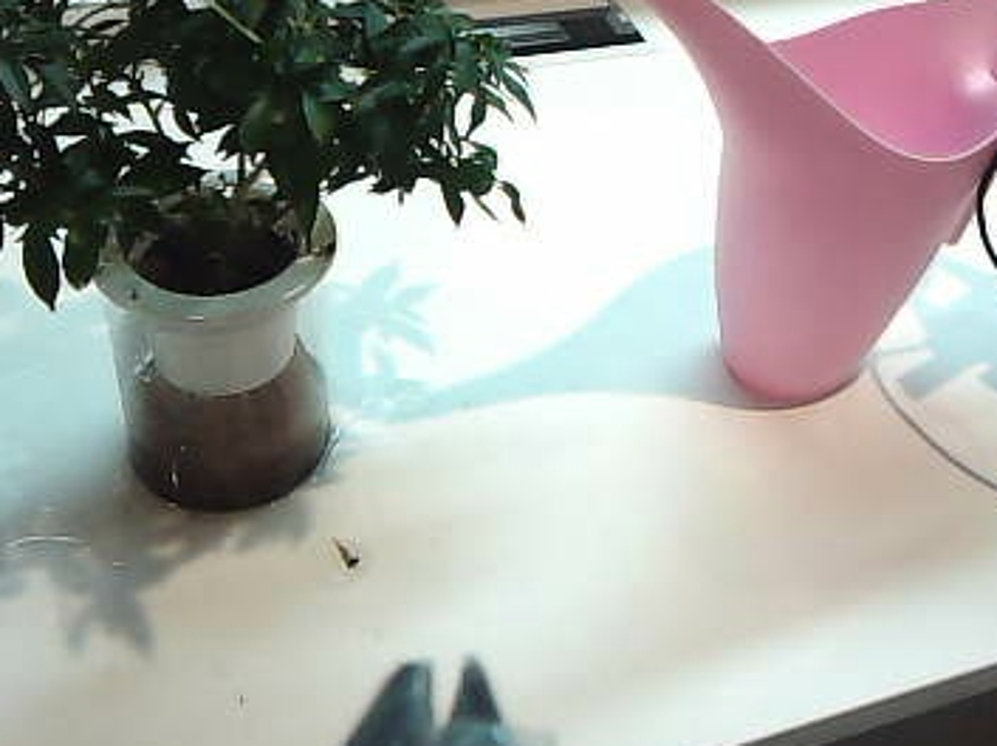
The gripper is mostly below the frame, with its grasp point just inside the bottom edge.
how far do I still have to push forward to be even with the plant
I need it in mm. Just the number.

374

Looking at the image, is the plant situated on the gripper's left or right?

left

